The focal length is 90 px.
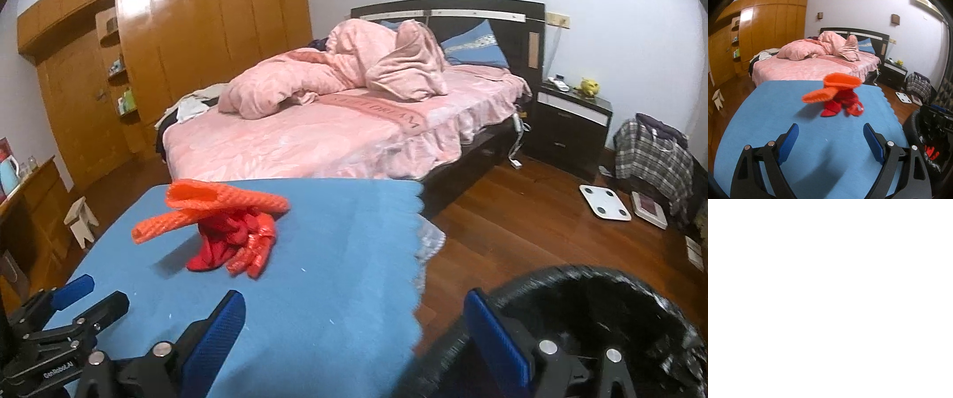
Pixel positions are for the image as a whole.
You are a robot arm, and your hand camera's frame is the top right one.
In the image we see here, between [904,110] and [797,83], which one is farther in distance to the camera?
[904,110]

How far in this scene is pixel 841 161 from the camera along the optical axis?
15.8 cm

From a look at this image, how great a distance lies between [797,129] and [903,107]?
1.543 meters

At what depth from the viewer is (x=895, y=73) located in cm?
139.9

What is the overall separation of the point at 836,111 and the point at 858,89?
0.179 meters

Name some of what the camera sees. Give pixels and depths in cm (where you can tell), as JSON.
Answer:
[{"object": "blue-cloth-covered worktop", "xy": [769, 122], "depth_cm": 21.2}, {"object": "crumpled red plastic bag", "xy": [842, 105]}, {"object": "bright orange foam netting sleeve", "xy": [830, 90], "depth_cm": 19.0}, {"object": "wooden wardrobe wall", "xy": [761, 31]}]

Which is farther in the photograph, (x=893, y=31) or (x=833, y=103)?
(x=893, y=31)

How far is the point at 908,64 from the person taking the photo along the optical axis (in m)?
1.382

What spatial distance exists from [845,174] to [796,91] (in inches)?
12.16

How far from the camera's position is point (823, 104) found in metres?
0.293

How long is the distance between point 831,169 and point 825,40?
1357mm

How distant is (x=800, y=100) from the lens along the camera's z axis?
0.300 metres

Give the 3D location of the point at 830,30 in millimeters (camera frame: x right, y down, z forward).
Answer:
(-10, -1975, 2109)

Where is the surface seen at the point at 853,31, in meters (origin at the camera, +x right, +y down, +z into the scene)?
(0.546, -1.676, 1.774)

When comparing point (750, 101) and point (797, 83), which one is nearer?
point (750, 101)

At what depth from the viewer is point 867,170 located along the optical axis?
0.140 m

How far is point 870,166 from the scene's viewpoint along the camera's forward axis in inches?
5.79

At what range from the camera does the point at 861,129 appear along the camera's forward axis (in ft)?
0.734
